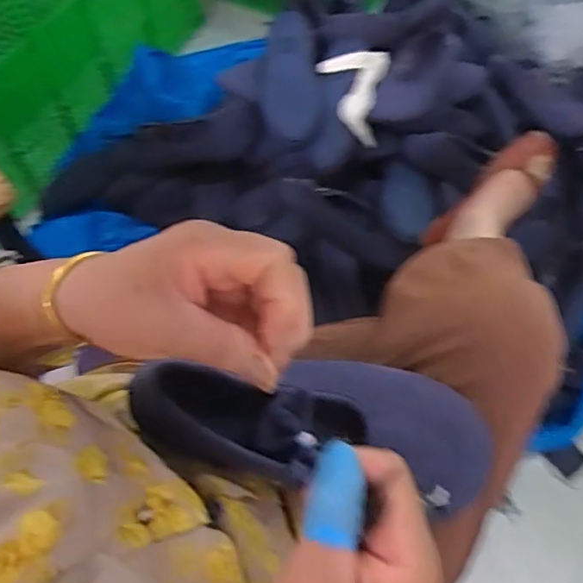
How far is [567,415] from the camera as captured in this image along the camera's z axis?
0.895 m

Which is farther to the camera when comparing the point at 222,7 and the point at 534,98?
the point at 222,7

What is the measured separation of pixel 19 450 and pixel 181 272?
0.355 ft

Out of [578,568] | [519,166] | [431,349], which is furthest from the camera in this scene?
[578,568]

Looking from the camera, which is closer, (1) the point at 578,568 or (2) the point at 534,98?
(1) the point at 578,568

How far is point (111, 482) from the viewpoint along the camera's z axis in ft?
0.902

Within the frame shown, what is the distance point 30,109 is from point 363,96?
0.653 meters

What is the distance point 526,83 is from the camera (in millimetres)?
1119

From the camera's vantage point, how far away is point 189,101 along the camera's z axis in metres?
1.230

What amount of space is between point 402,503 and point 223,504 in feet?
0.573

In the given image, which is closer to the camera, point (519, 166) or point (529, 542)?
point (519, 166)

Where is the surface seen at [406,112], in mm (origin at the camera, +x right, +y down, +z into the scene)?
(191, -296, 903)

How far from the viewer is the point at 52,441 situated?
0.871 ft

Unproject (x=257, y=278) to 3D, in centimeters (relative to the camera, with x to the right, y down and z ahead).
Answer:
(-1.6, -0.6, 25.9)

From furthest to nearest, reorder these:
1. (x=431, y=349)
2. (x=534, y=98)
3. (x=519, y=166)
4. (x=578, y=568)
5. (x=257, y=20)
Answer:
(x=257, y=20) → (x=534, y=98) → (x=578, y=568) → (x=519, y=166) → (x=431, y=349)

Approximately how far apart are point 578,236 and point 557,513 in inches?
19.26

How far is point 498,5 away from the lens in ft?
4.375

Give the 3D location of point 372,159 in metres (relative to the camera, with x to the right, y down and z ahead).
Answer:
(0.142, -0.230, 0.950)

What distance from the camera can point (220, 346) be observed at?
263 mm

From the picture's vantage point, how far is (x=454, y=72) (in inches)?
37.34

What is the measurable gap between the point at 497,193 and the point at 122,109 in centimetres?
83.3

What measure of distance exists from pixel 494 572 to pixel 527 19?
46.94 inches

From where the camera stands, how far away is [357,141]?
0.941m
